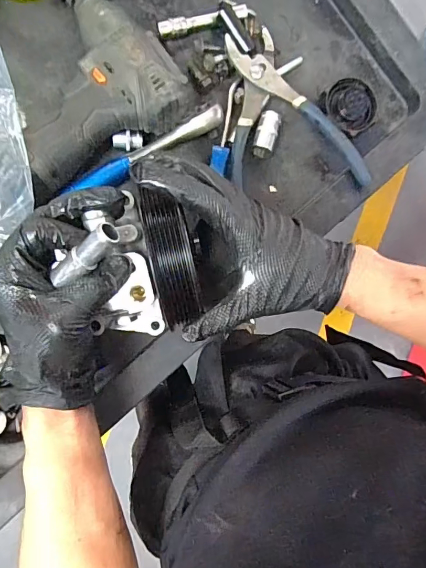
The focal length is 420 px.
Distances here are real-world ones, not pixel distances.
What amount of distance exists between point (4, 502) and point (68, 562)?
0.375ft

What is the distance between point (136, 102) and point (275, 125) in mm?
144

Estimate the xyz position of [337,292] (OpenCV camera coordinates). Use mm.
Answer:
(96, 9, 331)

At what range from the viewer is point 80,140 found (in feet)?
1.291

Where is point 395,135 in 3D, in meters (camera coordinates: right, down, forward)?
(0.192, -0.153, 0.472)

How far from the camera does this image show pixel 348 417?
0.299 m

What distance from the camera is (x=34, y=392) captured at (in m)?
0.300

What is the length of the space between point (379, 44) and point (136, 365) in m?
0.427

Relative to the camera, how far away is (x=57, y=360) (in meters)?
0.289

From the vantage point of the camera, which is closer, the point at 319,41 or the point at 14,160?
the point at 14,160

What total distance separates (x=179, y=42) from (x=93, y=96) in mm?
127

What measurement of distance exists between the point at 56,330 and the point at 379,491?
0.221 metres

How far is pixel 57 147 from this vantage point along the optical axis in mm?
382

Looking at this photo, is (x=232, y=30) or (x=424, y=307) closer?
(x=424, y=307)

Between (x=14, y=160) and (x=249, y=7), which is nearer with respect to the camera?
(x=14, y=160)

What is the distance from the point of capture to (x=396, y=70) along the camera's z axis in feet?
1.615

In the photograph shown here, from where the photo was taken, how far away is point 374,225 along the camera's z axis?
5.058 feet

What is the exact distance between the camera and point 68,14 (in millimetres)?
439

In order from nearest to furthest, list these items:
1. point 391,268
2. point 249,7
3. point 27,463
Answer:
point 27,463 → point 391,268 → point 249,7

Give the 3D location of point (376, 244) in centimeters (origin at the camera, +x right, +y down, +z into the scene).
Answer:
(59.4, -13.1, 157.5)

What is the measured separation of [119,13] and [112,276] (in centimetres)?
25.9

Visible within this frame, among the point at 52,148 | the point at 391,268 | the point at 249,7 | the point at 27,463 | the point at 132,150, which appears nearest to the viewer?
the point at 27,463

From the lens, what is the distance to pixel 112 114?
39.9 centimetres
